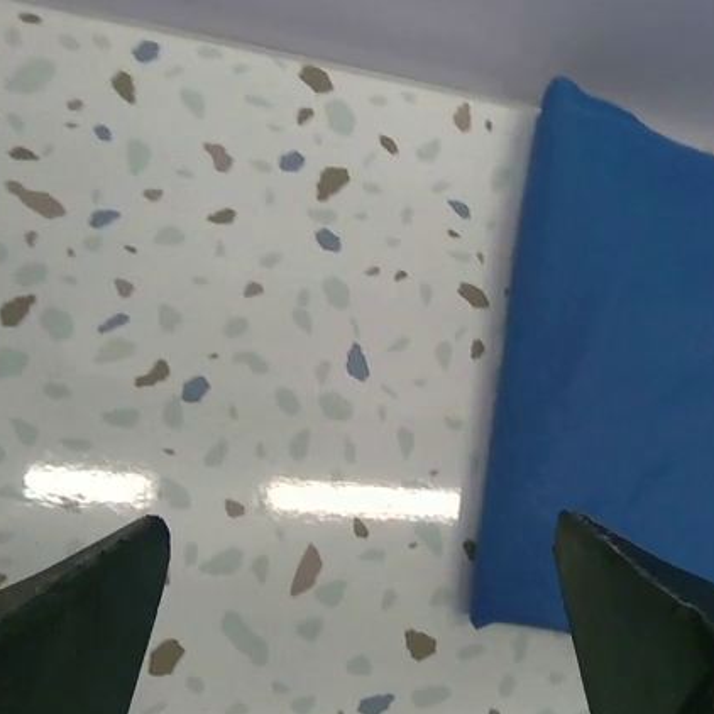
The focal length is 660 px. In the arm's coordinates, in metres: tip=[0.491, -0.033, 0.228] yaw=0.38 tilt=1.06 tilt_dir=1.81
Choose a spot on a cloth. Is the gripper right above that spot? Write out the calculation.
Cloth: at (689, 396)
Going straight down, the gripper lands at: (279, 536)
Error right in the image ≈ 0.256 m
Error up in the image ≈ 0.088 m
Image right, in the arm's axes = (cos(yaw), sin(yaw)) = (cos(0.38), sin(0.38)) = (0.929, 0.371)
Image up, in the arm's axes = (-sin(yaw), cos(yaw)) = (-0.371, 0.929)
Move = error right * image right + error up * image up = 0.256 * (0.929, 0.371) + 0.088 * (-0.371, 0.929) = (0.205, 0.177) m
Goal = tip + move = (0.491, -0.033) + (0.205, 0.177) = (0.696, 0.144) m
Length of the move = sqrt(0.205^2 + 0.177^2) = 0.271 m
Lined up (within 0.02 m)? 0.271 >= 0.02, so no
